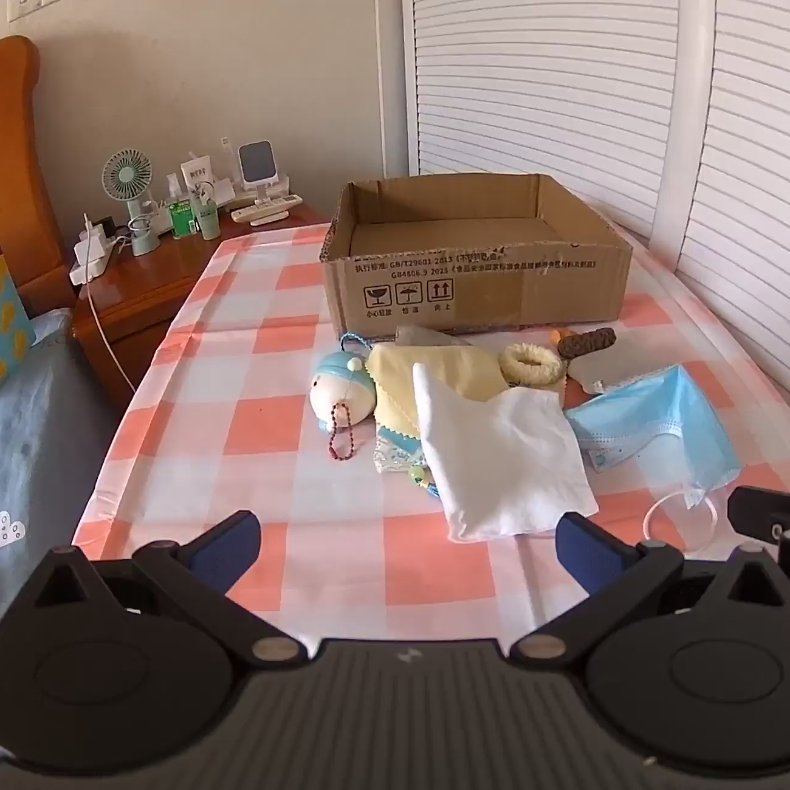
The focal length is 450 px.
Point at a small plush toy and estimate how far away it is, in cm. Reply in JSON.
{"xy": [341, 391], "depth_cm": 28.0}
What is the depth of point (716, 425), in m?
0.229
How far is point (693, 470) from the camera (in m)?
0.231
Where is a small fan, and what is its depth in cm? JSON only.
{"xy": [125, 177], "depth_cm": 63.5}
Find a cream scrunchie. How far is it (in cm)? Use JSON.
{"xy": [527, 363], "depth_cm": 34.2}
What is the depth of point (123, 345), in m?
0.627
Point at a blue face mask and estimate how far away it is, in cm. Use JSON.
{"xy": [621, 420], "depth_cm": 26.6}
